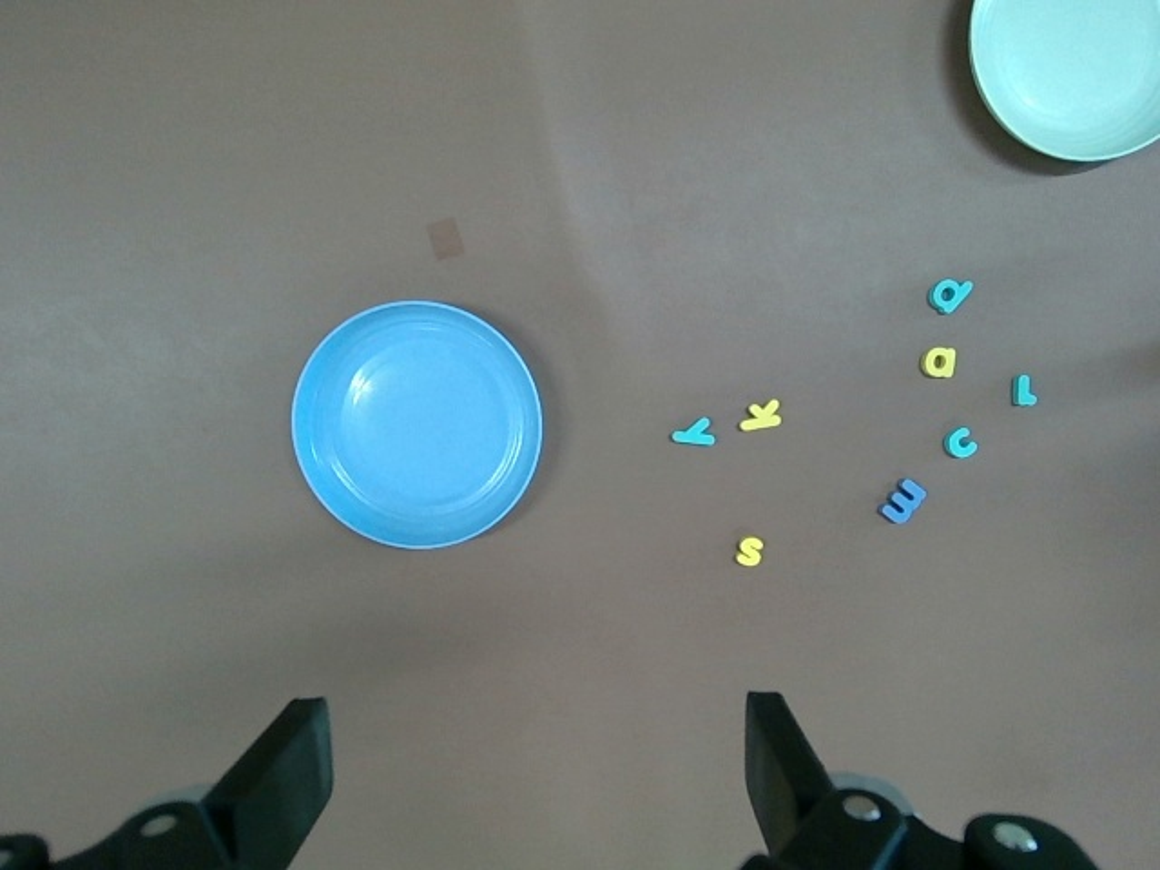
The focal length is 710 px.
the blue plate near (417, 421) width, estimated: 19.7 cm.
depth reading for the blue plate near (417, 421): 57.8 cm.
